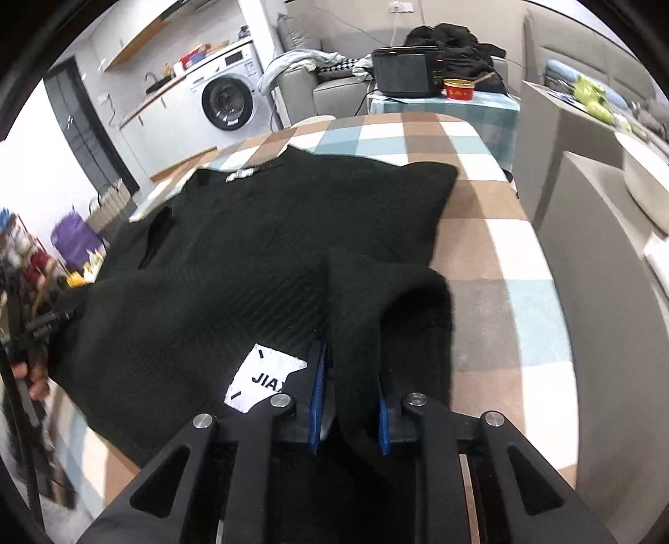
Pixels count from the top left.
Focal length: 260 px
### From the camera, how far is the spot at pixel (213, 308)? Answer in inches.
6.5 inches

### Quick check: how far is the spot at pixel (185, 216) from the spot at pixel (149, 176)? Answer in inches.
136.8 inches

### What depth does the camera see the spot at pixel (557, 301) at? Answer in inches.
5.5 inches

